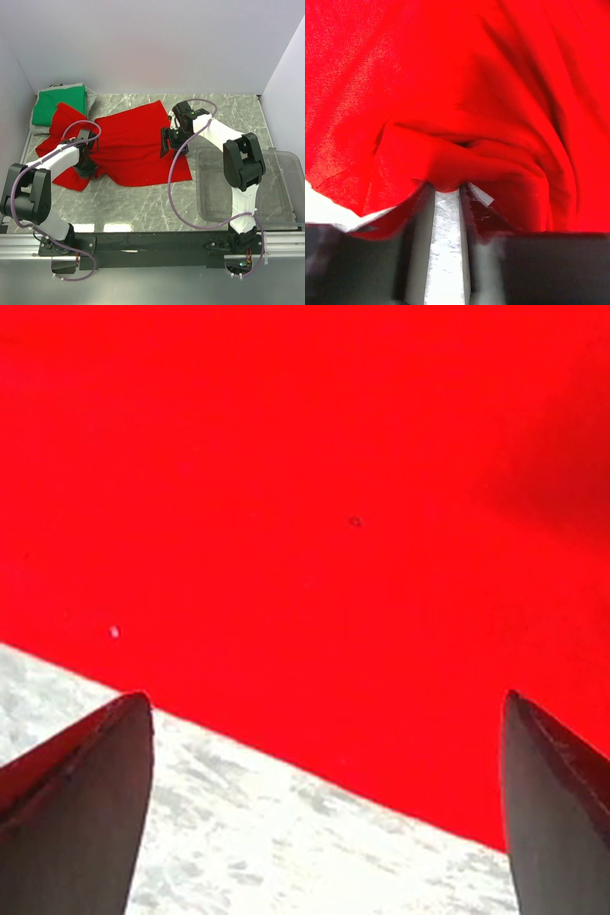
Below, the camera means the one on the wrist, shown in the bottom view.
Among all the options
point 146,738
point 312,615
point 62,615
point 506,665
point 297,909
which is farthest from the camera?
point 297,909

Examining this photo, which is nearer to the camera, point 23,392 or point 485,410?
point 485,410

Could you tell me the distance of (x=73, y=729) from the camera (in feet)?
0.425

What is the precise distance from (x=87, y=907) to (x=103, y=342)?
12.3 centimetres

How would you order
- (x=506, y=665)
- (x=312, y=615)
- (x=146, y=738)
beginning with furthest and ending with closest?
(x=312, y=615) > (x=506, y=665) > (x=146, y=738)

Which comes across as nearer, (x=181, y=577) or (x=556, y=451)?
(x=556, y=451)

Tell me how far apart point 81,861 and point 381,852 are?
0.167m

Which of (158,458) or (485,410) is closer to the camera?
(485,410)

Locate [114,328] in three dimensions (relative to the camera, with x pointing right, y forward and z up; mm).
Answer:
(-39, 188, 58)

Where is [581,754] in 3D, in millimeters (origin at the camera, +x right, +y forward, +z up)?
(35, 113, -18)

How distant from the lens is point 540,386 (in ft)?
0.496

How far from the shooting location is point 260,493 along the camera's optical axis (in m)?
0.198

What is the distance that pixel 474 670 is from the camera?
0.199 meters

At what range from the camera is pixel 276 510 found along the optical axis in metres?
0.199

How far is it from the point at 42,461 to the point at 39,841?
0.152m

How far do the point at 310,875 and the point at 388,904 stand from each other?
28mm

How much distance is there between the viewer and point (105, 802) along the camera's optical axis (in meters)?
0.122

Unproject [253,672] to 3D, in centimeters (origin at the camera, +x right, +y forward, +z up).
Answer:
(-1.3, 24.0, -1.7)

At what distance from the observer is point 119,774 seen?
0.129 meters

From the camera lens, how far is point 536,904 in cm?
11.5

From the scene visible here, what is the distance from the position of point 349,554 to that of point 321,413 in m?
0.033

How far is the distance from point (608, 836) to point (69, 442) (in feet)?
0.570

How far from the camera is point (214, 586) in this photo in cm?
22.6
